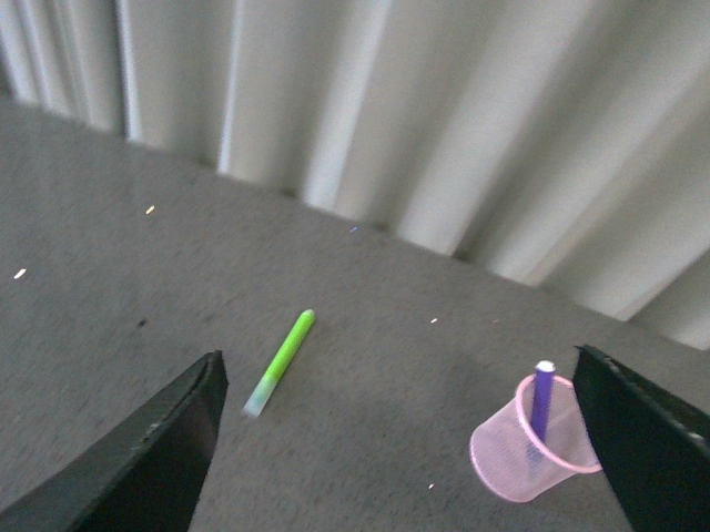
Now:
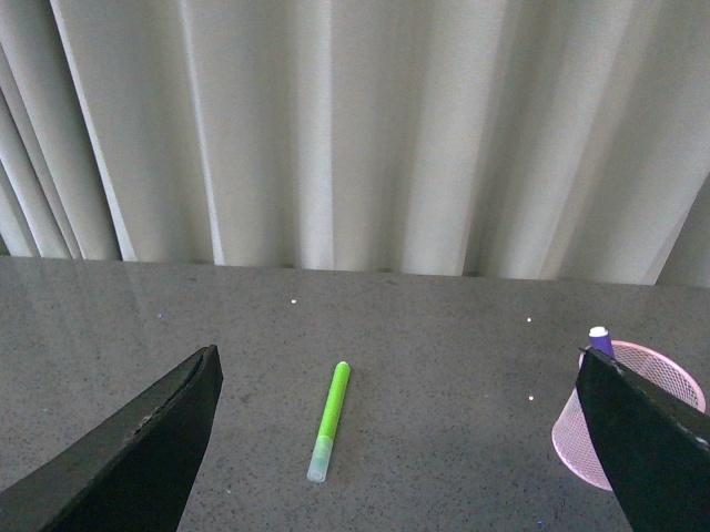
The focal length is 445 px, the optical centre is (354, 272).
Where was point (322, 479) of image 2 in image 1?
[257, 413]
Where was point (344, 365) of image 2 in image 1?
[310, 313]
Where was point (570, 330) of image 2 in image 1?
[529, 343]
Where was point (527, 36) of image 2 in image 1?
[601, 42]
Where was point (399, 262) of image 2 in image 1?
[396, 225]
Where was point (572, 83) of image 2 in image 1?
[626, 109]
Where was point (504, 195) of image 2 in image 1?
[519, 194]
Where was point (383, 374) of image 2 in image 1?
[343, 332]
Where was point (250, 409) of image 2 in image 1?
[211, 329]
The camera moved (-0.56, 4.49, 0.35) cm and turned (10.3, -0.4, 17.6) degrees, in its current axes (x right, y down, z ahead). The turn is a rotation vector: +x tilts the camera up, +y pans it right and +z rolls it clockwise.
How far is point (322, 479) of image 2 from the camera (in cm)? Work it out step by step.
In image 1: (257, 413)
Lens distortion: small
Corrected for the turn = (257, 413) rotated by (-10.3, 0.4, -17.6) degrees = (316, 531)
Parallax in y = 531 - 479 = 52 px
Pixels from centre = 531 - 272 = 259 px
Depth = (focal length * move down - pixels from centre * move ahead) / parallax = (445 * 4.49 - 259 * 0.35) / 52 = (1998.05 - 90.65) / 52 = 1907.4 / 52 = 36.7 cm
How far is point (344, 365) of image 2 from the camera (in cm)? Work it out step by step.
In image 1: (310, 313)
Lens distortion: small
Corrected for the turn = (310, 313) rotated by (-10.3, 0.4, -17.6) degrees = (339, 406)
Parallax in y = 406 - 365 = 41 px
Pixels from centre = 406 - 272 = 134 px
Depth = (focal length * move down - pixels from centre * move ahead) / parallax = (445 * 4.49 - 134 * 0.35) / 41 = (1998.05 - 46.9) / 41 = 1951.15 / 41 = 47.6 cm
